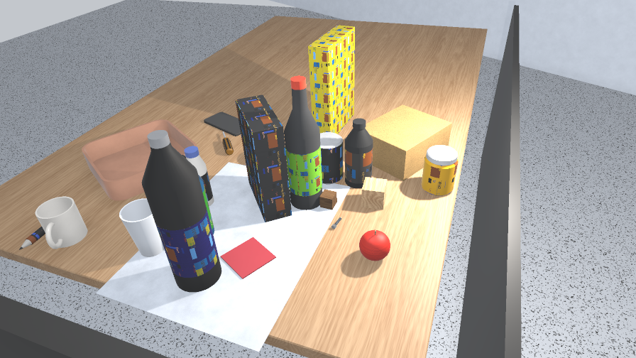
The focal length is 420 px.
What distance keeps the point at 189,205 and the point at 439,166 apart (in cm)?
55.0

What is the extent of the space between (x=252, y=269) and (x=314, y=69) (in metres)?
0.55

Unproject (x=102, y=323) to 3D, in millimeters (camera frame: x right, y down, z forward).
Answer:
(-807, 541, 1592)

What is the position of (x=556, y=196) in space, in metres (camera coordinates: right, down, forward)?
(1.173, 0.086, 2.093)

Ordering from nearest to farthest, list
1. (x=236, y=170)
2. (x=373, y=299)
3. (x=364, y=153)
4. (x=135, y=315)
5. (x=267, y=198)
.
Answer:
(x=373, y=299), (x=267, y=198), (x=364, y=153), (x=236, y=170), (x=135, y=315)

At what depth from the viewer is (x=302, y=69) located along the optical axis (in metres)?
1.68

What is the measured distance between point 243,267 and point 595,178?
82.55 inches

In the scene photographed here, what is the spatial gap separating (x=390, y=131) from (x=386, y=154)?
0.221 ft

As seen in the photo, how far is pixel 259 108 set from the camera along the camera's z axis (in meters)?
0.90

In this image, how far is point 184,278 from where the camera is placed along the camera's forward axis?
0.77m

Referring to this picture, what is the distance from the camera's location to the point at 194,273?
30.06 inches

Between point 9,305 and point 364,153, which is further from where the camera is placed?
point 364,153

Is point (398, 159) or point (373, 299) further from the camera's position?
point (398, 159)

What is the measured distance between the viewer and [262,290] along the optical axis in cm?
78.9

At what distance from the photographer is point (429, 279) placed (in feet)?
2.61

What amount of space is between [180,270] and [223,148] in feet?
1.70

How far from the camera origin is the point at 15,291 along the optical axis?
1736 millimetres

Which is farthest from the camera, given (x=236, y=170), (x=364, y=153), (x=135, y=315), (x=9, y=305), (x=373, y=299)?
(x=135, y=315)

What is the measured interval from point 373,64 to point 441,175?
0.87 meters

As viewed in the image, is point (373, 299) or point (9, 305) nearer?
point (9, 305)

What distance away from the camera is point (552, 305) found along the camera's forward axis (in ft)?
5.17

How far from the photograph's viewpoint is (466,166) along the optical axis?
7.656ft

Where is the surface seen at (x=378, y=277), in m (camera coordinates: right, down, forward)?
(0.115, 0.186, 0.804)
